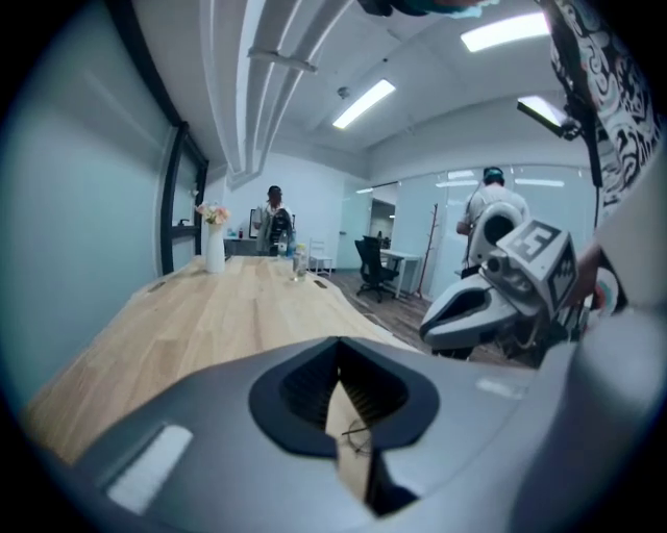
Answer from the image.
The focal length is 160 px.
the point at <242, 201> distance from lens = 2.81 metres
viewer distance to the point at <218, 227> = 0.66 metres
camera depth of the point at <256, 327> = 0.34 metres
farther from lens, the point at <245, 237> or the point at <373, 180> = the point at <373, 180>
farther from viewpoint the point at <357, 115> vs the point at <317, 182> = the point at <317, 182>
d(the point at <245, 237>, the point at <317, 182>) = 2.08 metres
